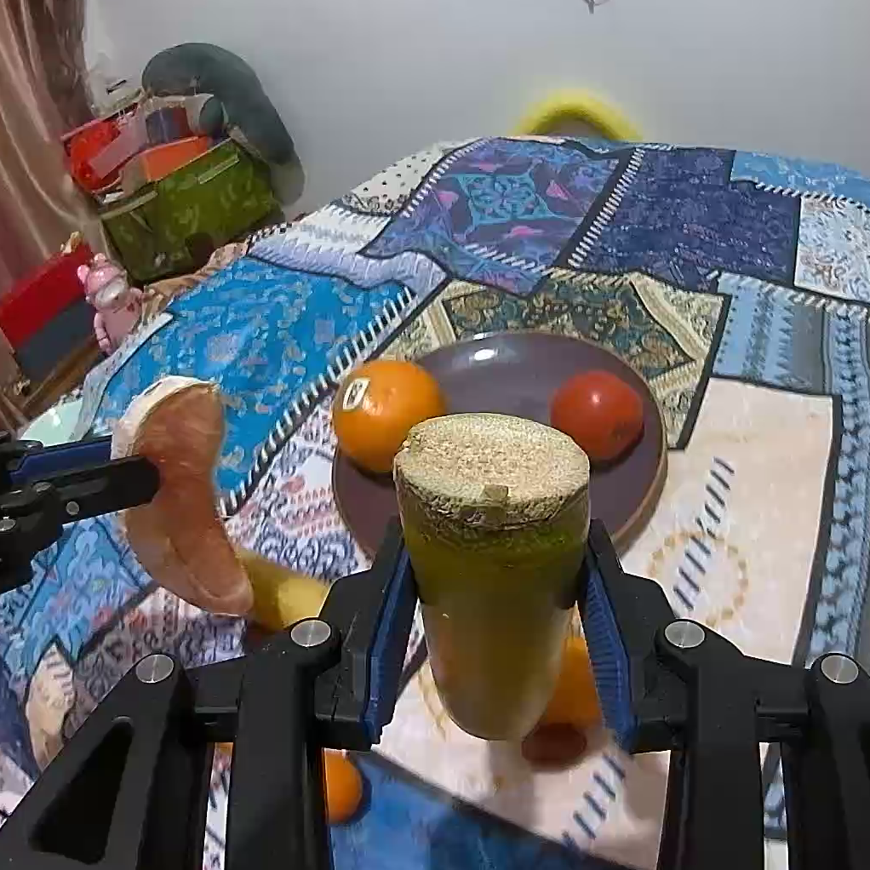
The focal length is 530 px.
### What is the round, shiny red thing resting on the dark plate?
It looks like a tomato.

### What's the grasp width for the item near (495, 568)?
3.3cm

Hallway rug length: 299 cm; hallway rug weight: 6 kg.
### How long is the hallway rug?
299 cm

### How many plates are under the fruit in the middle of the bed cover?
One plate.

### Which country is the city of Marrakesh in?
Marrakesh is in Morocco.

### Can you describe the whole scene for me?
A black and blue gripper holds a thick greenish piece of produce with a pale cut end above a colourful patchwork-patterned cloth. Behind it is a dark plate with an orange and a red fruit, and another gripper at the left holds a pinkish curved piece. In the background there are a pale wall, a curtain, a pink figurine and a green bag or box full of items.

